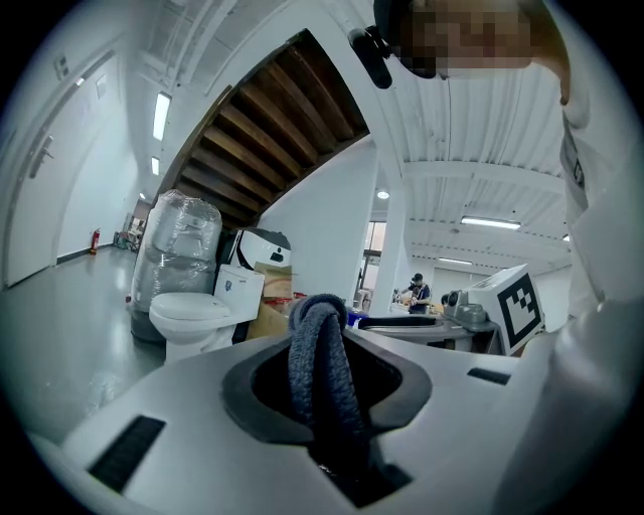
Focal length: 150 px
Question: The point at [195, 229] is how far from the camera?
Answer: 0.87 meters

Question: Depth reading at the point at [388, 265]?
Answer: 1.95 meters

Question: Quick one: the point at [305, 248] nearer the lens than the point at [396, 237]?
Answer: Yes

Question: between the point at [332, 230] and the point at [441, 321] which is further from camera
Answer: The point at [332, 230]

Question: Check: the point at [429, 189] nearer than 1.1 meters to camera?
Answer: No

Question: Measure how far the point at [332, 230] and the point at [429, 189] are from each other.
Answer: 2.05 meters

